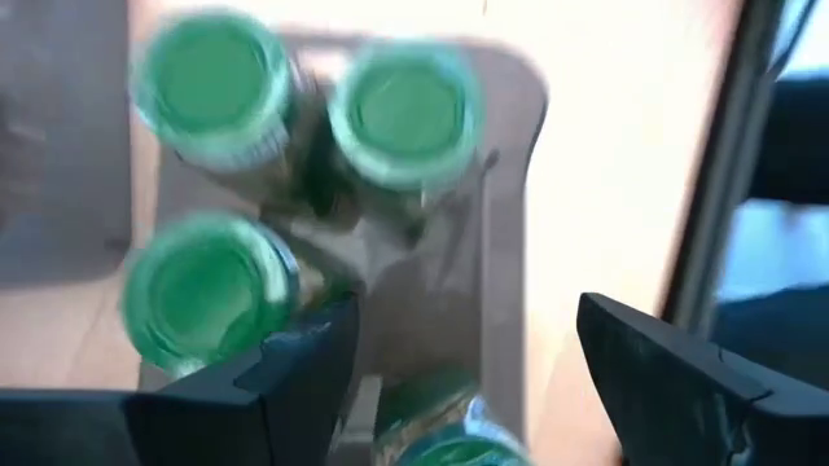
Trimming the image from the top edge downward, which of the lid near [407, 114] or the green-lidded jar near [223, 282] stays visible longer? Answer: the green-lidded jar
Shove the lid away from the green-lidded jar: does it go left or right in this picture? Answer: right
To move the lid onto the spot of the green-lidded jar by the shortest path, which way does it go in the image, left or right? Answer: left
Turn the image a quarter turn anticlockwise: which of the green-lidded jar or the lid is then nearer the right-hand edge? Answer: the green-lidded jar
